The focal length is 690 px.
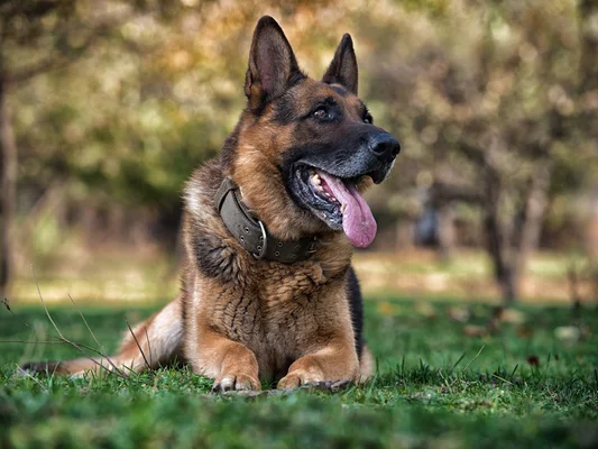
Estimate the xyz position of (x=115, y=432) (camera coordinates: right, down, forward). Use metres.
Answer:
(-0.62, 0.70, 2.33)

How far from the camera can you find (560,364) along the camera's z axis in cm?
597

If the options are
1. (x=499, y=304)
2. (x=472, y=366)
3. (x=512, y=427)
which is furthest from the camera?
(x=499, y=304)

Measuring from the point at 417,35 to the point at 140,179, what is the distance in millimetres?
10809

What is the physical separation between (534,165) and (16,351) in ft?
44.9

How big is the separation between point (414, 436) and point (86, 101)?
1867 centimetres

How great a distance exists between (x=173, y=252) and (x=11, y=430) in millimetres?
25746

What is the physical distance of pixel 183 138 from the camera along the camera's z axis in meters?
21.1

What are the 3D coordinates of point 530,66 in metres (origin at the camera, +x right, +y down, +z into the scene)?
(6.21, -4.24, 18.68)

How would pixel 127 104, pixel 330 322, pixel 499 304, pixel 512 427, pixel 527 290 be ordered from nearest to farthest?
pixel 512 427
pixel 330 322
pixel 499 304
pixel 127 104
pixel 527 290

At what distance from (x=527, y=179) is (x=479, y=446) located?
1721 centimetres

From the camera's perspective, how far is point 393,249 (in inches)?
1726

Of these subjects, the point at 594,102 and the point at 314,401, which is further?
the point at 594,102

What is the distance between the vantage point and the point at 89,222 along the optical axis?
47.9 metres

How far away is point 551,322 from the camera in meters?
10.5

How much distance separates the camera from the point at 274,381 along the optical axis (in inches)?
174

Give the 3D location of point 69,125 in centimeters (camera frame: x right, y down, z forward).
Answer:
(-687, -297, 2062)

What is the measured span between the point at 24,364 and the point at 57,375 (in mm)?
832

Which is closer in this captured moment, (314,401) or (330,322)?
(314,401)

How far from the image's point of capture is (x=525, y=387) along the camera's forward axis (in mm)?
3940

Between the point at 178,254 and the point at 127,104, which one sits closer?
the point at 127,104

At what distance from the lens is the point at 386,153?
4628mm

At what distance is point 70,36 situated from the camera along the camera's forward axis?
14746 mm
